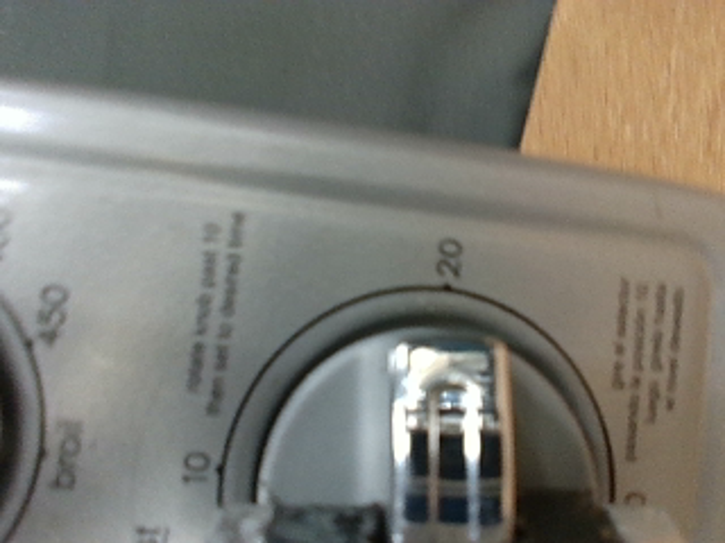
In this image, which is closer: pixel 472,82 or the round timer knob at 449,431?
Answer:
round timer knob at 449,431
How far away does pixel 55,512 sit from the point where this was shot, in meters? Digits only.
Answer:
0.069
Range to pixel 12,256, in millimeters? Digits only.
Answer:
70
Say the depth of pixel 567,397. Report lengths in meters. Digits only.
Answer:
0.078
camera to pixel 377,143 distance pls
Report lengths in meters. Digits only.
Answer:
0.077
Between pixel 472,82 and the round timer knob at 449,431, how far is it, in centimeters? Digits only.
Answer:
29.7
